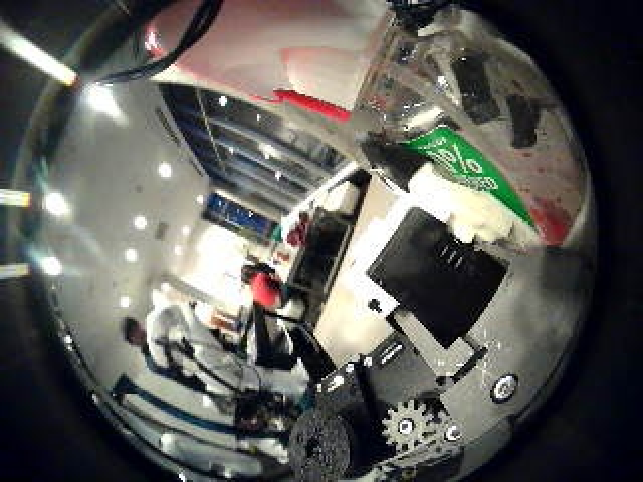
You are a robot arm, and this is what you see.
How far into the scene is point x=312, y=143, counting from the camera? Use feet. Digits only.
9.0
Along the viewing direction, how far away is point x=300, y=296? Use feet. Digits only.
7.7
Looking from the camera, how much further away is point x=236, y=306 than point x=256, y=328? Use feet. Digits only.
15.9
Compute the norm of the vector from point x=272, y=119 to point x=300, y=296. Use feet. Digits only.
10.5
Give me the depth of point x=246, y=227. Use feet. Digits only.
20.6
